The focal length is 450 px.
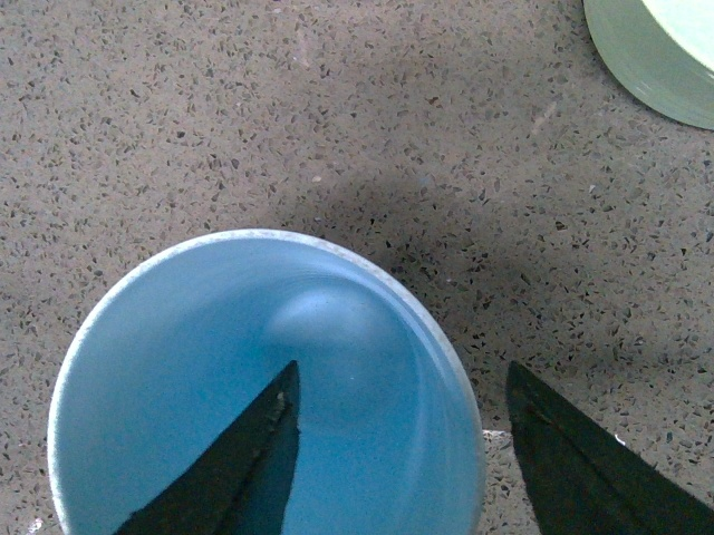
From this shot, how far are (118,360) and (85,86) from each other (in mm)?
124

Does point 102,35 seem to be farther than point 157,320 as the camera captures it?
Yes

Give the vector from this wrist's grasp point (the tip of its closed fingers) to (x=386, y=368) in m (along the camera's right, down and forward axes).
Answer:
(0.001, 0.008, 0.042)

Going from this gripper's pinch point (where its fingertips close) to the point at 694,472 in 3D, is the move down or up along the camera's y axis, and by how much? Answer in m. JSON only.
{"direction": "down", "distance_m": 0.040}

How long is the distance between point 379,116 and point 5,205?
0.459ft

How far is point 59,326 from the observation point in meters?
0.156

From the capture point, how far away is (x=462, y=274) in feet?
0.478

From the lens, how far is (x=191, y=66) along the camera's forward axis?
0.514 ft

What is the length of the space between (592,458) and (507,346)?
75 millimetres

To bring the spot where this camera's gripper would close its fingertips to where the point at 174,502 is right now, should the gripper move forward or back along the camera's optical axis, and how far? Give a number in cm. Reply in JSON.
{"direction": "back", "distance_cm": 3.9}

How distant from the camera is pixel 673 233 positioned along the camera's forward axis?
14.1 centimetres

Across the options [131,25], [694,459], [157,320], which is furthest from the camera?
[131,25]

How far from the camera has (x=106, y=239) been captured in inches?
6.14

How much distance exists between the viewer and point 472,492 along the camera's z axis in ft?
0.215

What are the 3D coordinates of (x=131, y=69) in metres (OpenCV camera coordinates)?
(-0.082, -0.073, 0.159)

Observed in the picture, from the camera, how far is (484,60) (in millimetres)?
148

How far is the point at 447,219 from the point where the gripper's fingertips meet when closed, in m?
0.065

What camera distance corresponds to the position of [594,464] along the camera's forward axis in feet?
0.224

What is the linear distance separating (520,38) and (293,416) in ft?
0.458

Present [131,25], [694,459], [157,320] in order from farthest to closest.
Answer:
[131,25], [694,459], [157,320]

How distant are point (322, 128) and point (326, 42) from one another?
31 millimetres

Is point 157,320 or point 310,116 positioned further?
point 310,116

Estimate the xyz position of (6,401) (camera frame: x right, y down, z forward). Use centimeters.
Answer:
(-12.6, 4.6, 15.7)

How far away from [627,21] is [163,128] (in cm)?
14.8

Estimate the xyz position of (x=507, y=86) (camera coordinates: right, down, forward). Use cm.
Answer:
(5.0, -6.2, 14.7)

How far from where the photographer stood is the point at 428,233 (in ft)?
0.482
